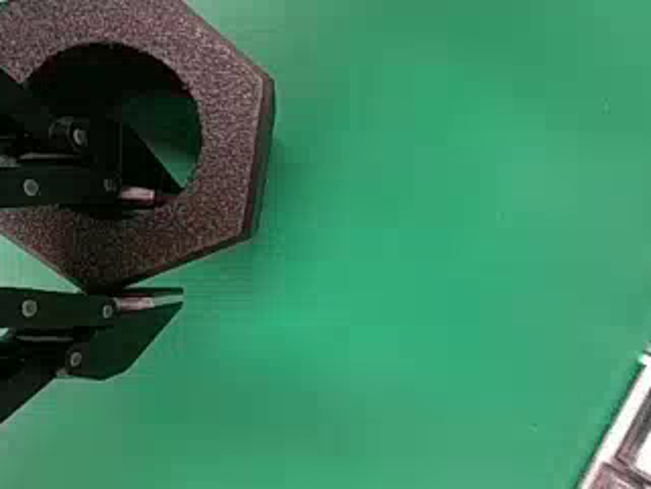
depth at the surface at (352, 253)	0.292 m
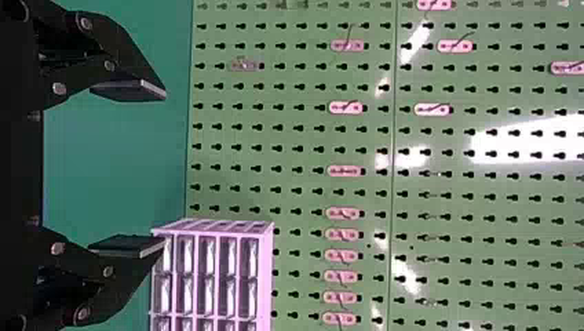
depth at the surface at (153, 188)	0.582 m
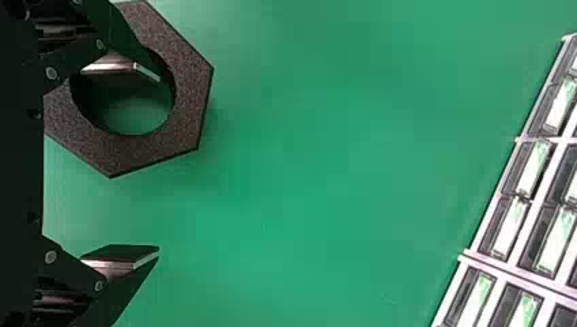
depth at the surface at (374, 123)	0.336 m
